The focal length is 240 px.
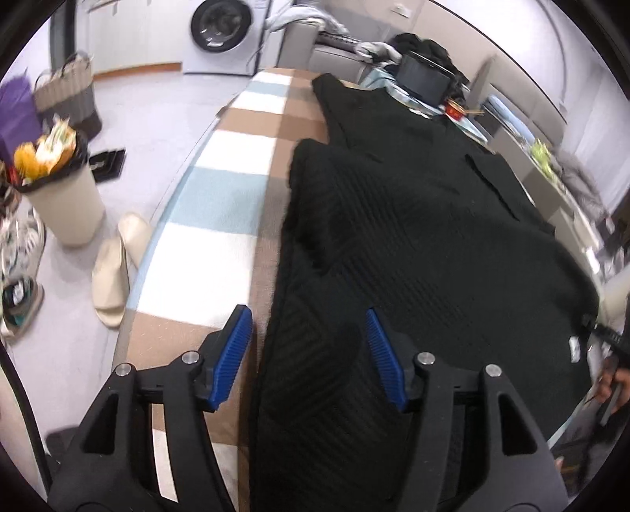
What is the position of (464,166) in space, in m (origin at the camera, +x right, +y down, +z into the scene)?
(0.267, -0.144, 0.333)

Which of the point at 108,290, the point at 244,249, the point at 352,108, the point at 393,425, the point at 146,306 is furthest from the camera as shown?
the point at 108,290

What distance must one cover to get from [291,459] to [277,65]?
1981mm

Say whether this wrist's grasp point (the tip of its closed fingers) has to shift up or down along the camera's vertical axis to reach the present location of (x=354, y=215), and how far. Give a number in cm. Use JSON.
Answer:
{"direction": "up", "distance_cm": 6.0}

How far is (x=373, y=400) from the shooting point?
0.111m

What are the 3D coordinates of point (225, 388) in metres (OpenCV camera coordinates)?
(-0.029, 0.048, 0.072)

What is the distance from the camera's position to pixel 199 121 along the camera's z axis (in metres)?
1.173

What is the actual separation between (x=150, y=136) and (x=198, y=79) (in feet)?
3.185

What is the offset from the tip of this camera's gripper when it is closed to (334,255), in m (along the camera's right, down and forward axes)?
(0.018, -0.032, 0.027)

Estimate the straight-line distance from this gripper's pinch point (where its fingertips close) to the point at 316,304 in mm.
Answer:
10

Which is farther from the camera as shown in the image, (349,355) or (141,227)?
(141,227)

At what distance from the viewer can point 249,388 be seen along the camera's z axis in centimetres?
12.2

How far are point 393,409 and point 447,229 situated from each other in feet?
0.537

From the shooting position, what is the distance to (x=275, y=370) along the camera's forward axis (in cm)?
11.6

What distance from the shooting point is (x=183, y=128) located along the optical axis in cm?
110.9

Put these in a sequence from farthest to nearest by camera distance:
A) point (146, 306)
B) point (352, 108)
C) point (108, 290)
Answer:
point (108, 290)
point (352, 108)
point (146, 306)

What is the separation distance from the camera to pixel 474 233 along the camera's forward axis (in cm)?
21.4

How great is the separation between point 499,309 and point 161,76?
8.640ft

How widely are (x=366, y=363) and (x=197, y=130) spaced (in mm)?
1384

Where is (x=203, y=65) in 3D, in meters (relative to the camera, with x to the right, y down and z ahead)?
(-0.895, -1.600, 1.511)

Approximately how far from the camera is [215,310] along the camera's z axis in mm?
147

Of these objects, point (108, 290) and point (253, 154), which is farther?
point (108, 290)

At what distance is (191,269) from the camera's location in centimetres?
15.8

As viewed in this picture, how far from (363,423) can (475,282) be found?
0.537 feet

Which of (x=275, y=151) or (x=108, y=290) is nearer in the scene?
(x=275, y=151)

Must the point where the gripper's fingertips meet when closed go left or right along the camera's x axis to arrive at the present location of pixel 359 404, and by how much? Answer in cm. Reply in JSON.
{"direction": "right", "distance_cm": 2.8}

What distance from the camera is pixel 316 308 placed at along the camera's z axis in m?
0.136
